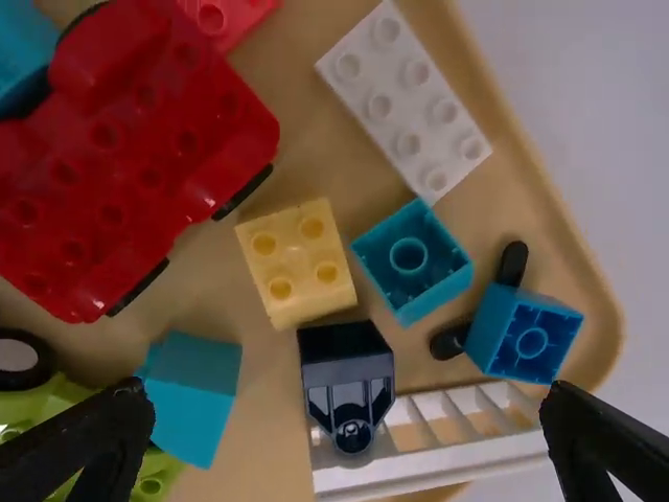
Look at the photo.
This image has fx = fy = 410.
### Which of the pale yellow block @ column 291, row 246 or the teal block @ column 189, row 373 would a right-to-left scan of the image pass over second?
The teal block.

### Rotate this picture by 180°. Which side is the pale yellow block @ column 291, row 246 on relative to the teal block @ column 189, row 373, left or right?
Left.

### If a loop walks image rows from top to bottom, which of the pale yellow block @ column 291, row 246 or the teal block @ column 189, row 373 does it hit last?
The teal block.

